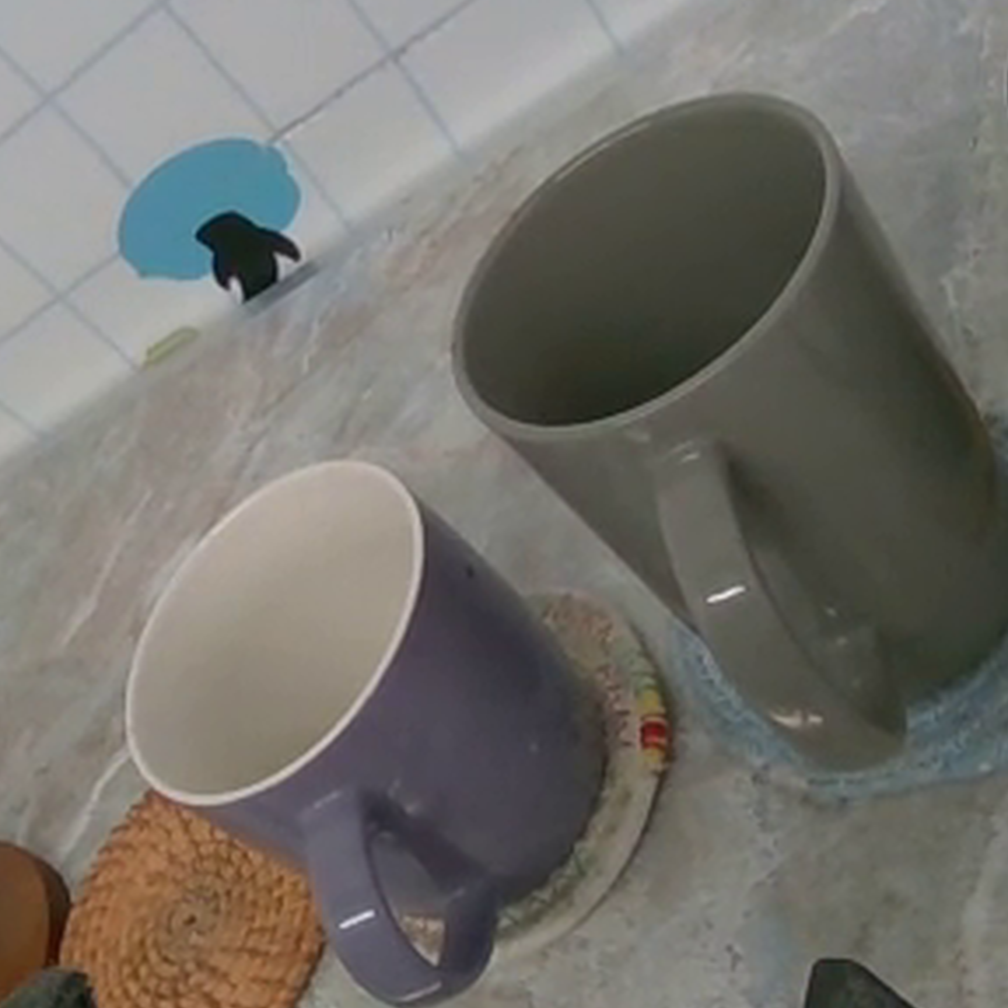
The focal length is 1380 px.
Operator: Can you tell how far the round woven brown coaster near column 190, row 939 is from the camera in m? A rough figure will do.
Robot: 0.39 meters
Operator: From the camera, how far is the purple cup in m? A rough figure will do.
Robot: 0.28 meters
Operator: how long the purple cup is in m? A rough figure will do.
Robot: 0.11 meters
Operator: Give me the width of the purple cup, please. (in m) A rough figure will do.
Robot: 0.08 meters
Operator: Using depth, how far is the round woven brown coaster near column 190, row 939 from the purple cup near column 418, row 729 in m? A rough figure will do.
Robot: 0.15 meters
